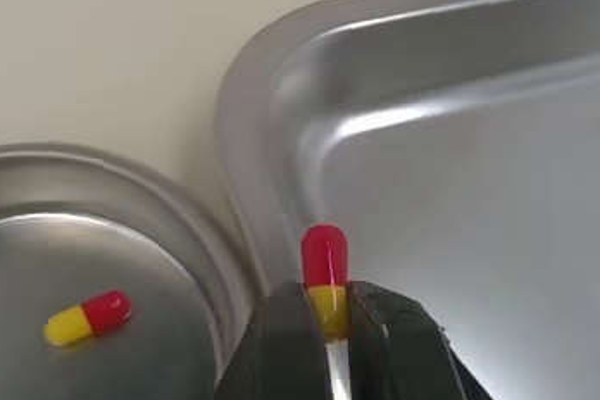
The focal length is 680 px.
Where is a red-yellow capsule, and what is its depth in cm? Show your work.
Position in the image: (106, 311)
Endpoints: (47, 338), (130, 302)
Size in pixels = √((130 - 47)² + (338 - 302)²) = 90 px
True size ≈ 2.1 cm
Distance = focal length · true size / size in pixels = 680 · 2.1 / 90 = 15.9 cm
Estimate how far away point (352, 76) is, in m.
0.19
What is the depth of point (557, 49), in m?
0.21
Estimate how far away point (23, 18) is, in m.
0.22
